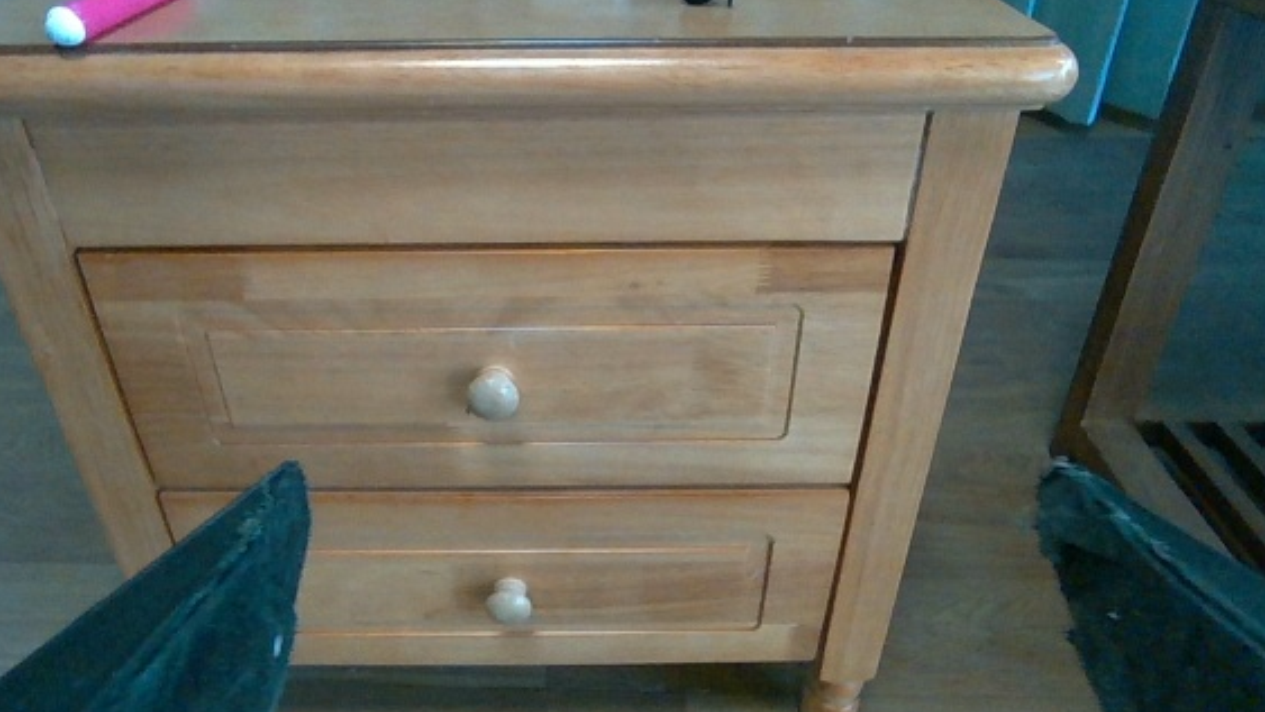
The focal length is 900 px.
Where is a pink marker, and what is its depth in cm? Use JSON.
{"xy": [77, 21], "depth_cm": 34.1}
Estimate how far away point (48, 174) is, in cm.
37.9
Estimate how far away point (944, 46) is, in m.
0.346
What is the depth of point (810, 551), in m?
0.502
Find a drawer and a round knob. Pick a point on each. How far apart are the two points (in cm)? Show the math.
Drawer: pixel (657, 364), depth ≈ 43.3 cm
Round knob: pixel (490, 391), depth ≈ 42.4 cm
Gap across the image ≈ 8.0 cm
Depth gap = 43.3 − 42.4 = 0.9 cm
Total distance = √(gap across the image² + depth gap²) = √(8.0² + 0.9²) = 8.1 cm
